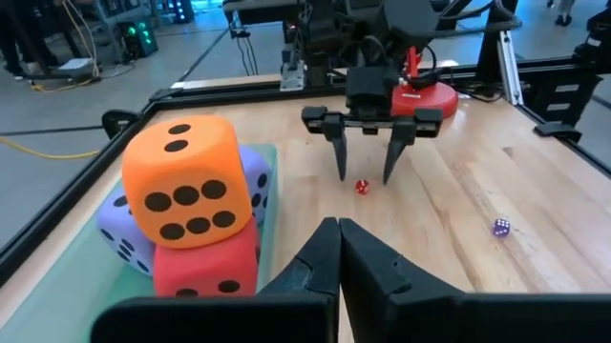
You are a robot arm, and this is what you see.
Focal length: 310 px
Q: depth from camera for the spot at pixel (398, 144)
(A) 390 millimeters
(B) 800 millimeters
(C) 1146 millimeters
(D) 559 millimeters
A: (A)
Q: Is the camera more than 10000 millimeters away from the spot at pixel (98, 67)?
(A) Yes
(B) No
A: (B)
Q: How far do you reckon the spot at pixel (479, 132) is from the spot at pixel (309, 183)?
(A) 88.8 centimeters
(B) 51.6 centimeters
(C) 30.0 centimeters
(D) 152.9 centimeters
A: (C)
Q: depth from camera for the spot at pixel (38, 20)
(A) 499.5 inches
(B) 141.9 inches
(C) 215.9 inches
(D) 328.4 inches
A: (B)
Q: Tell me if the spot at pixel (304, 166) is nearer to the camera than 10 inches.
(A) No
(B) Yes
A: (A)
